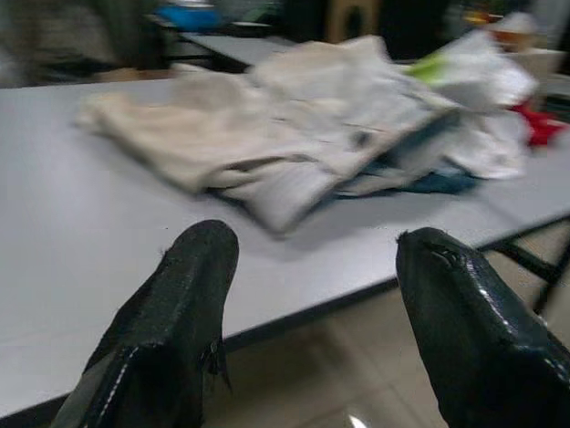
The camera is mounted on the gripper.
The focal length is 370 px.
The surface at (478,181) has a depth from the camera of 16.4 in.
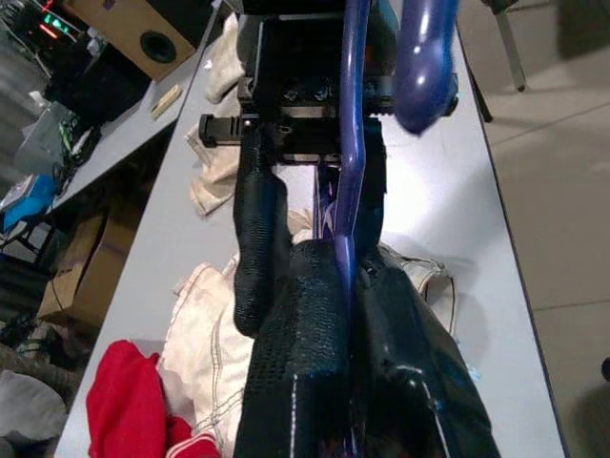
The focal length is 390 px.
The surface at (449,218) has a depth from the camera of 14.6 in.
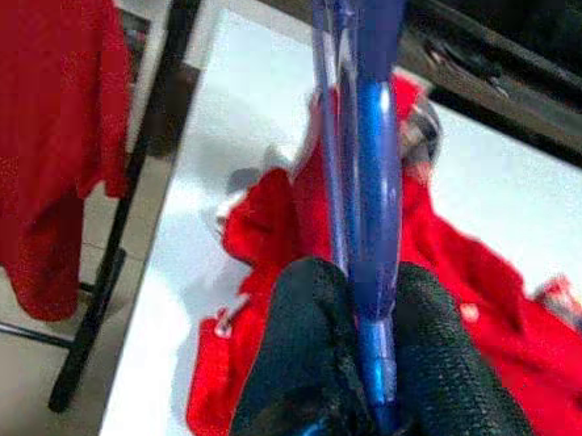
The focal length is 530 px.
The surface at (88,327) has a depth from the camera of 37.8 in.
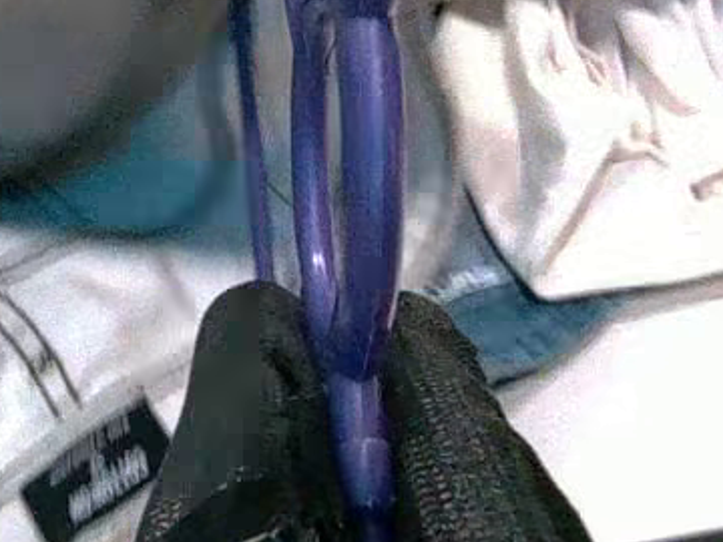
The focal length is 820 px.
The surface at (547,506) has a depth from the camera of 2.6 in.
